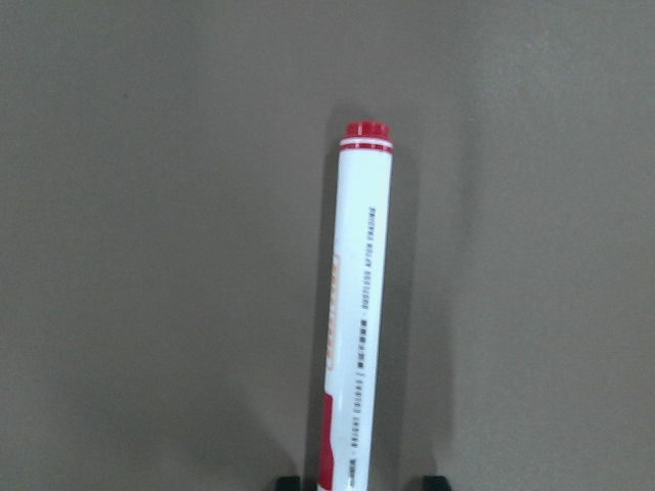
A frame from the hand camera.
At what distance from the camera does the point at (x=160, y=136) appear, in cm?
14.8 centimeters
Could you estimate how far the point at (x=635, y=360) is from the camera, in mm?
151 millimeters
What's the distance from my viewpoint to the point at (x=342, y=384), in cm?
13.7 centimeters
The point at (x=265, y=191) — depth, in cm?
14.9 centimeters
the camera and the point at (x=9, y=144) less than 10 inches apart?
yes
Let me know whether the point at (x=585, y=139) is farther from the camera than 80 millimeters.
yes
